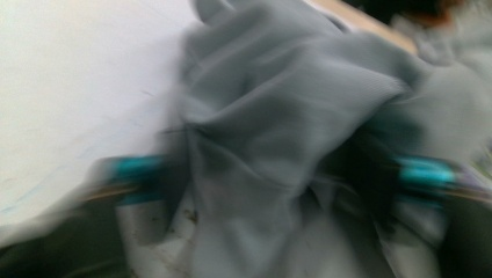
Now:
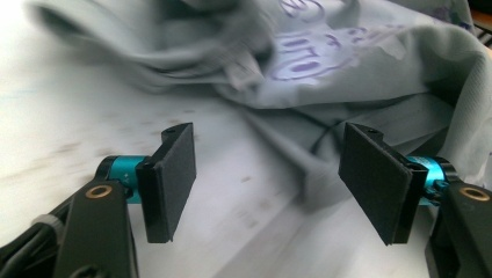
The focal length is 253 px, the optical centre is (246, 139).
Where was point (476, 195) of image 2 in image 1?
on the gripper
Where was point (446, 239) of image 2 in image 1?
on the gripper
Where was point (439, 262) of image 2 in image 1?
on the gripper
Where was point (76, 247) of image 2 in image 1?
on the gripper
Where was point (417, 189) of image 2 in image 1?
on the gripper
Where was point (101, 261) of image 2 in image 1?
on the gripper
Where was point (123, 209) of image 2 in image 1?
on the gripper
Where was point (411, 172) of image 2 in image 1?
on the gripper
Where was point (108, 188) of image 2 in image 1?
on the gripper
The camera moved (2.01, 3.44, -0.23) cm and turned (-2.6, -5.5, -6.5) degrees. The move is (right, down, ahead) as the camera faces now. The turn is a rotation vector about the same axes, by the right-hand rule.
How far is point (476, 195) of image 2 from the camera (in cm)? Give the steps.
Match in image 1: it moves with the camera, so can't triangulate
Depth by eye: about 6.7 cm
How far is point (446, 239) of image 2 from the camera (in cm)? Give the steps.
Match in image 1: it moves with the camera, so can't triangulate
Depth by eye: about 6.6 cm
